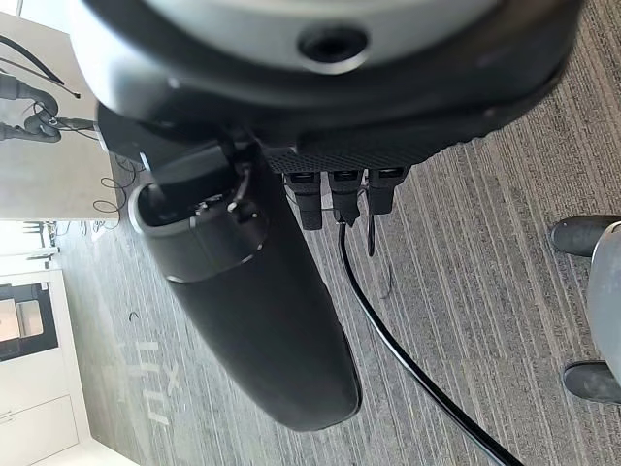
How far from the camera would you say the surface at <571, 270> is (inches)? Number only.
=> 18.4
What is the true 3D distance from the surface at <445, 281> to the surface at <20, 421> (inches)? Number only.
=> 120.1
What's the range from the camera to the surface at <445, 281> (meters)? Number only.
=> 0.577
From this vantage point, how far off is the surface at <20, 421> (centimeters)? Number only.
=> 207.5
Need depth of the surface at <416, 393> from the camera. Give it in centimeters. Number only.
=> 63.5
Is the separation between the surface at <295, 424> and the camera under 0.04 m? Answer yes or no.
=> No
